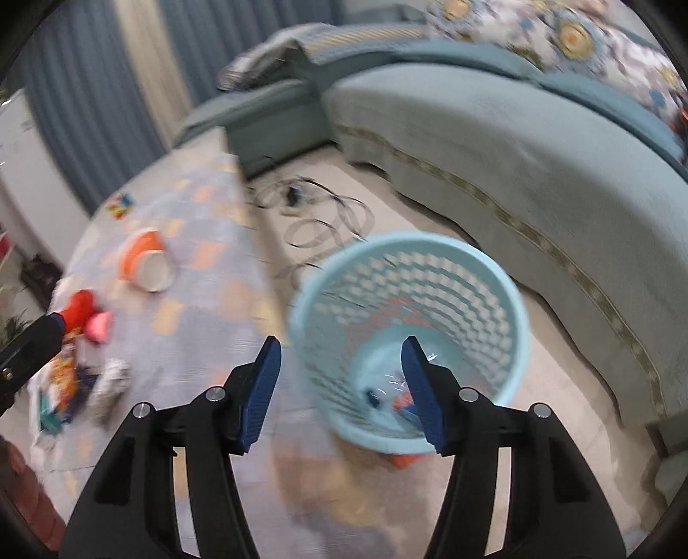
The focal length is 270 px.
Which is further into the scene, the cup seen at (144, 258) or the spot at pixel (244, 377)?
cup seen at (144, 258)
Relative to the camera, is the spot at pixel (174, 413) nearer than the spot at pixel (273, 83)?
yes
Camera-to-spot at pixel (348, 127) range? Measure in cm.
98.0
quick q: the spot at pixel (172, 115) farther from cam than the spot at pixel (126, 348)?
yes
What's the as-the-crow-flies distance from the spot at pixel (172, 115) to the cup seen at (144, 258)? Measure in cm.
212.6
Give the 3D distance separating the spot at pixel (273, 83) and the spot at pixel (174, 413). Measure in cm.
155.0
